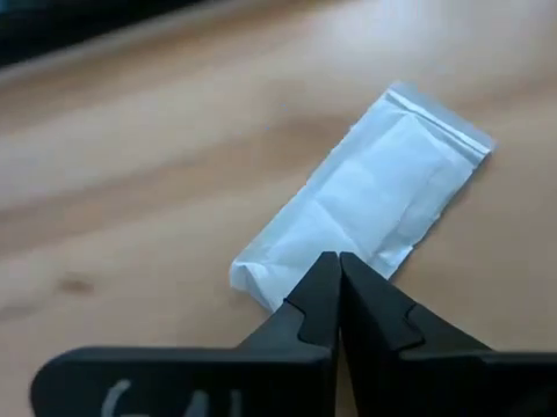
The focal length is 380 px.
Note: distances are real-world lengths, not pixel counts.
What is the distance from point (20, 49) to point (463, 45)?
0.163m

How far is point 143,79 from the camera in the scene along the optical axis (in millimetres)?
134

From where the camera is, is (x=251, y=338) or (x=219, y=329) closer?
(x=251, y=338)

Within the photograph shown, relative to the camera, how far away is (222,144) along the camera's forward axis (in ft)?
0.384

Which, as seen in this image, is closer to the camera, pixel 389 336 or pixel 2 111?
pixel 389 336

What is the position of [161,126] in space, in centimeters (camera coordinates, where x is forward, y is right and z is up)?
(12.4, -3.7, 2.6)

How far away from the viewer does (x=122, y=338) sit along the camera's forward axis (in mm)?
103

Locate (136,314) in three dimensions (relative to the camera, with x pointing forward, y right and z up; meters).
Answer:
(0.104, -0.038, -0.029)

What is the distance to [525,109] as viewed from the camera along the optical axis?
98 millimetres

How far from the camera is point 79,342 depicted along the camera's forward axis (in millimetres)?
106

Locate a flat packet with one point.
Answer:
[363,200]

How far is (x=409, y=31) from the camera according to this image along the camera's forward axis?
11.5 centimetres

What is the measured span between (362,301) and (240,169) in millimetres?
55

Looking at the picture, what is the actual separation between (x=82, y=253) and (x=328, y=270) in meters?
0.074

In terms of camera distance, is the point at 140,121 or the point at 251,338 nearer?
the point at 251,338

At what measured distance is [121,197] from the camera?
0.118 m

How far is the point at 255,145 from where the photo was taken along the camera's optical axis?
0.114 m

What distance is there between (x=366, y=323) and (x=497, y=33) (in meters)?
0.097
